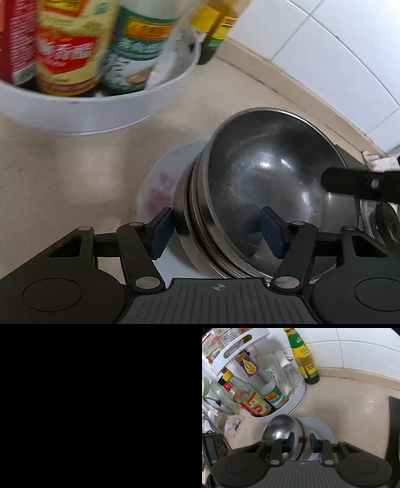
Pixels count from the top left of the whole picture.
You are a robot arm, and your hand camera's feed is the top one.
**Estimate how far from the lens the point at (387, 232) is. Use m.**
0.321 metres.

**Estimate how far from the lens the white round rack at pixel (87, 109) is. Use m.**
0.165 metres.

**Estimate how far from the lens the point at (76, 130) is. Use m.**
0.182 metres.

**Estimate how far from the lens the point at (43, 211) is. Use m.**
0.158 metres.

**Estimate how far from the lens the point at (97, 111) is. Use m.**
0.172 metres.

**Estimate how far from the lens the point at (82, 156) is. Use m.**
0.202 metres.

